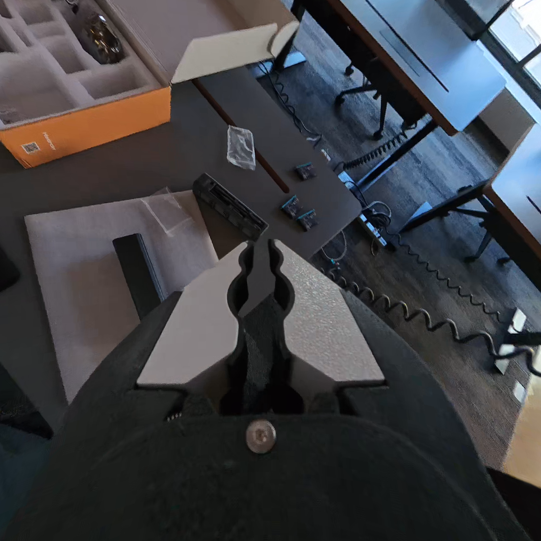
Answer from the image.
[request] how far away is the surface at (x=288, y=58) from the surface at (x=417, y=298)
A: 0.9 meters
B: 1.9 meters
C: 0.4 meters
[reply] B
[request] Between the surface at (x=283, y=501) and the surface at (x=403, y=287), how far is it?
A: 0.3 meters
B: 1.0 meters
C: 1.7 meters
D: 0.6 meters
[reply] C
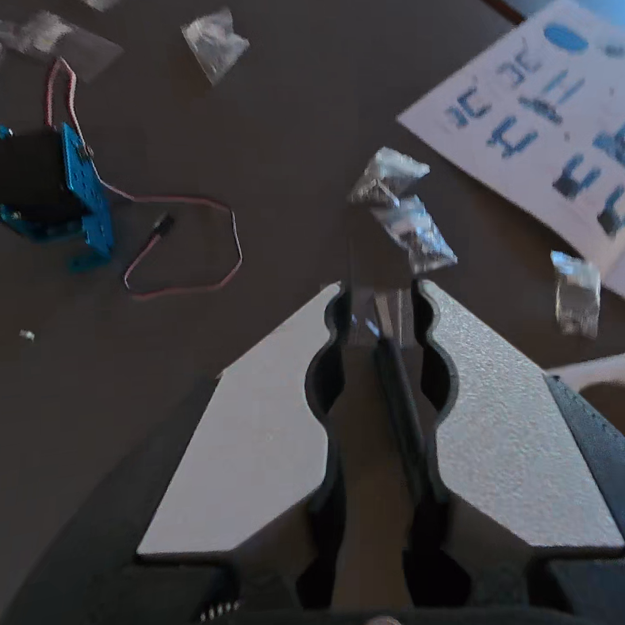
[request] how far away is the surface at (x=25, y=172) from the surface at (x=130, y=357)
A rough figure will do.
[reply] 0.1 meters.
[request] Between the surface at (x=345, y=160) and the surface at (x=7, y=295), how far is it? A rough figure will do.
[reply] 0.2 meters.
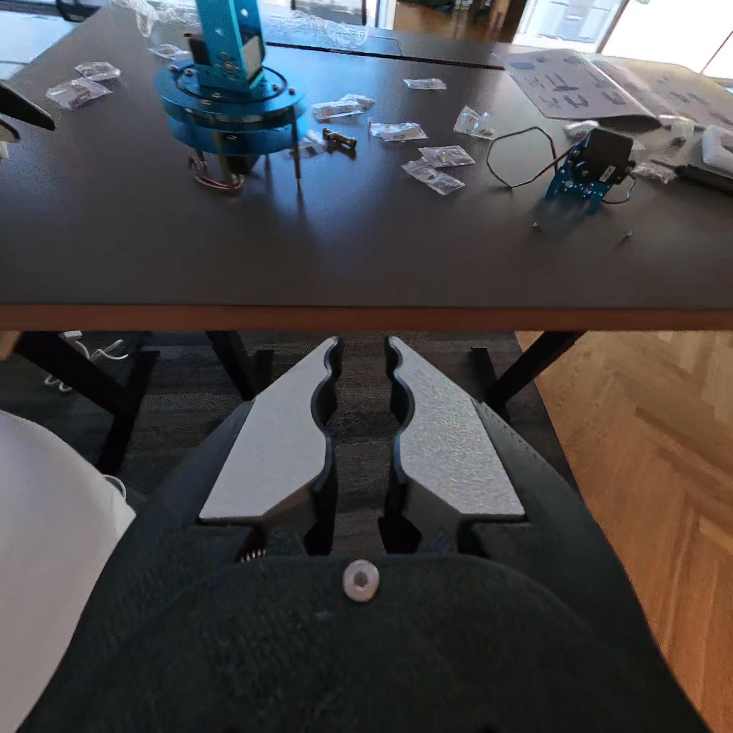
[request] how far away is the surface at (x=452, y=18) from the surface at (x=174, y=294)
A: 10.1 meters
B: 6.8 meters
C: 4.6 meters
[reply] C
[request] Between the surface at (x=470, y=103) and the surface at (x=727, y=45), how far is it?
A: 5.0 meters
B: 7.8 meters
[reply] A
